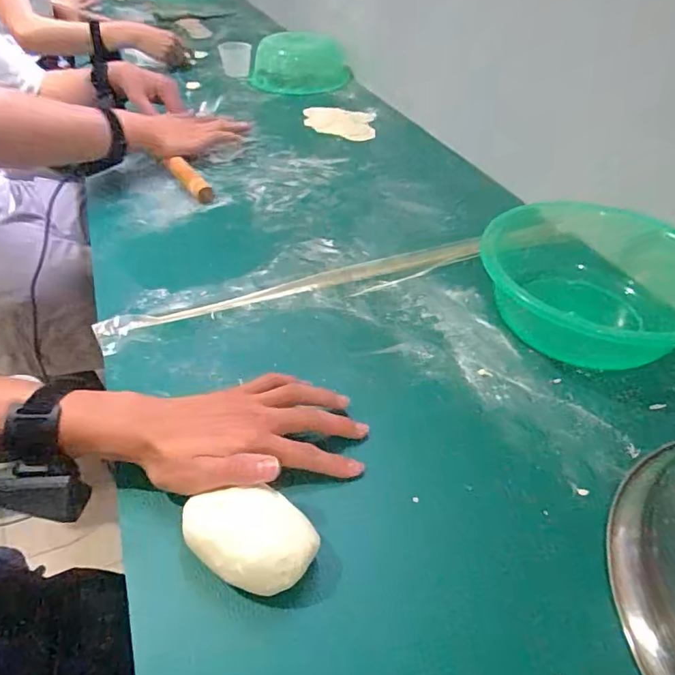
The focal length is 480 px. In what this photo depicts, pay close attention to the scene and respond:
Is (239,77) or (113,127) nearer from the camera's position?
(113,127)

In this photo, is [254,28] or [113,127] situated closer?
[113,127]

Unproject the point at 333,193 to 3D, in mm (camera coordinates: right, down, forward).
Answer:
(-7, -217, 731)

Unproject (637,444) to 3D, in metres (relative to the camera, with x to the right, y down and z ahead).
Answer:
(0.263, 0.094, 0.428)

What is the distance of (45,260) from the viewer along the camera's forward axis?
2.555 ft

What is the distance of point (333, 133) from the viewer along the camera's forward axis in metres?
0.904

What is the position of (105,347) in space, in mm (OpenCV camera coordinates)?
(-237, 10, 488)

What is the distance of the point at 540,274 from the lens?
1.857ft

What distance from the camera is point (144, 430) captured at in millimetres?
360

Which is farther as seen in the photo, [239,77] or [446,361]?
[239,77]

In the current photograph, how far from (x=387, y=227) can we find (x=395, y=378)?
0.892 ft

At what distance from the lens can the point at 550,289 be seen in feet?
1.816

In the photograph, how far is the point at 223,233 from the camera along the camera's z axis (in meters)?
0.649

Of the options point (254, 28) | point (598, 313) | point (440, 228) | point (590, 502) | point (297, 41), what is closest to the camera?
point (590, 502)

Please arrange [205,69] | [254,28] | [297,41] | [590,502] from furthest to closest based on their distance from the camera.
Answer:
[254,28], [205,69], [297,41], [590,502]

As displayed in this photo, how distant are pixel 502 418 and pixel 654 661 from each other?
0.195m

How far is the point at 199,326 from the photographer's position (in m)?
0.514

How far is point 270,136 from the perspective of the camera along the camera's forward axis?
2.890 ft

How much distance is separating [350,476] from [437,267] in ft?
1.022

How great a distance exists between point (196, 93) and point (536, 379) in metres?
0.936

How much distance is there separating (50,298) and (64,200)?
0.277 m

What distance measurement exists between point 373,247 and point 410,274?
0.227ft

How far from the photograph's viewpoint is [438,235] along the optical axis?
65.4cm
